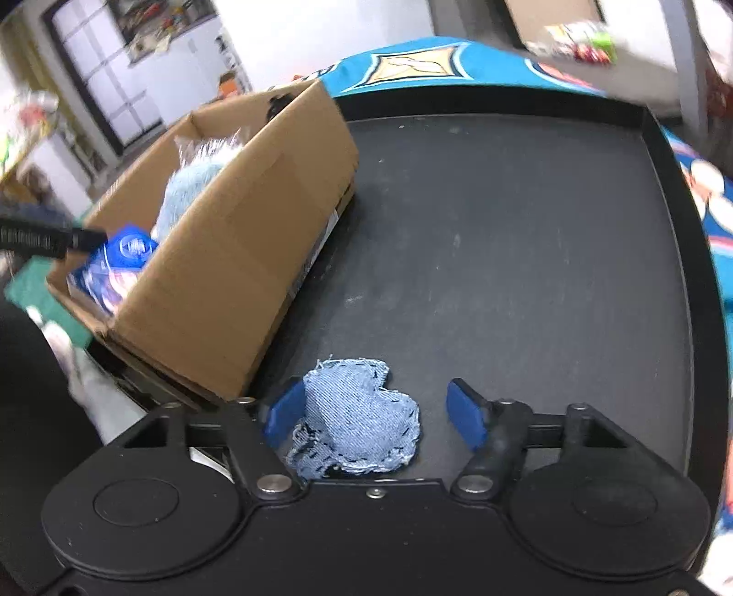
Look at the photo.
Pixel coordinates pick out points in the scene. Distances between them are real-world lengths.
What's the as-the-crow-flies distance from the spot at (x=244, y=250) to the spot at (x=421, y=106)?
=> My estimate is 9.8 inches.
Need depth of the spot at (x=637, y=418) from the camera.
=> The spot at (x=637, y=418) sits about 4.8 inches away.
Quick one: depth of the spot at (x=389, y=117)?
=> Around 12.7 inches.
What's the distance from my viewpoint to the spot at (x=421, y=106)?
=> 11.8 inches from the camera.
